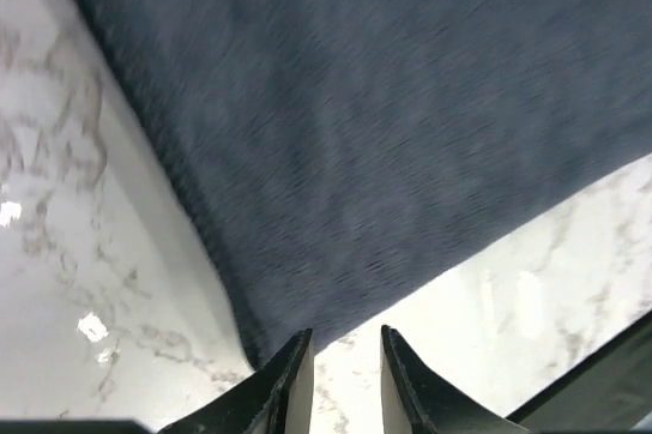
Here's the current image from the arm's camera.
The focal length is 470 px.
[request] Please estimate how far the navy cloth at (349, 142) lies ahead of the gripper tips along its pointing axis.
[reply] ~6.0 cm
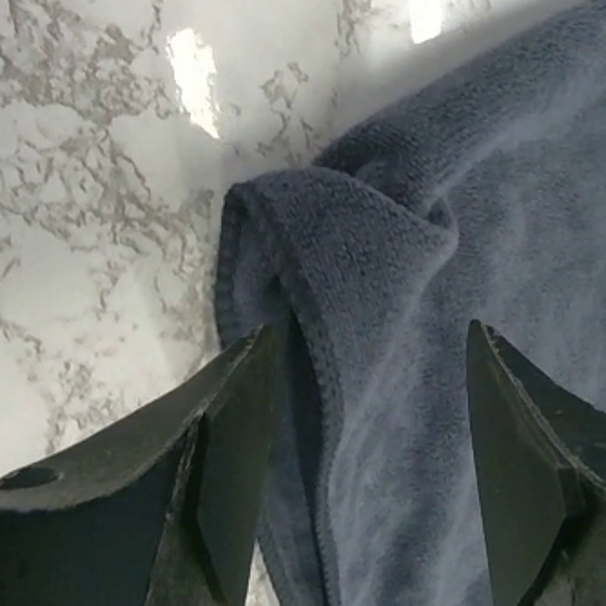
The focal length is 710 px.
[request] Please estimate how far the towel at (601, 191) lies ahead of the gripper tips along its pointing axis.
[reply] ~8.8 cm
